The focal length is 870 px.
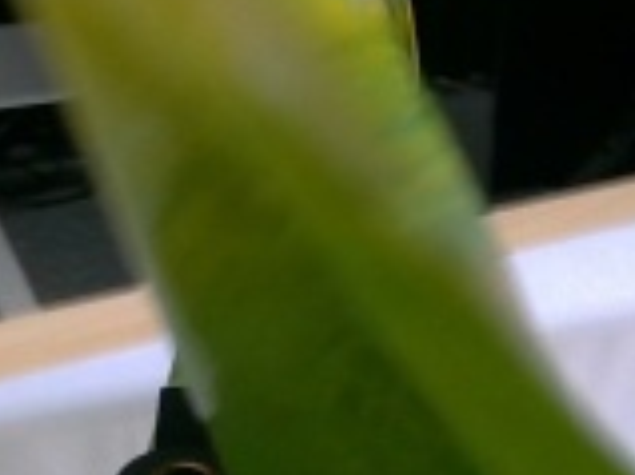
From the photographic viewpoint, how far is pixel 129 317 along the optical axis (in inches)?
13.94

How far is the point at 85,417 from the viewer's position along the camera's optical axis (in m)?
0.285

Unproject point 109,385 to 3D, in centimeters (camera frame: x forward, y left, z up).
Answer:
(30.2, 7.5, -5.3)

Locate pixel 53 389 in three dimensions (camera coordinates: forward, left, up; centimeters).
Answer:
(29.5, 9.3, -5.4)

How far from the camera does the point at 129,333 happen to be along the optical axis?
343mm

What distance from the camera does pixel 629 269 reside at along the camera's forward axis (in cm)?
40.8

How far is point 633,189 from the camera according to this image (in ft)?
1.664

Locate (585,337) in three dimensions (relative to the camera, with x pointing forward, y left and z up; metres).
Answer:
(0.356, -0.105, -0.040)

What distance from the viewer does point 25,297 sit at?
55.76 inches

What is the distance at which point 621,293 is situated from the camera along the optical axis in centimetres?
38.9

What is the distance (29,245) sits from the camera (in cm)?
159.3

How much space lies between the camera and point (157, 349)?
0.329 meters
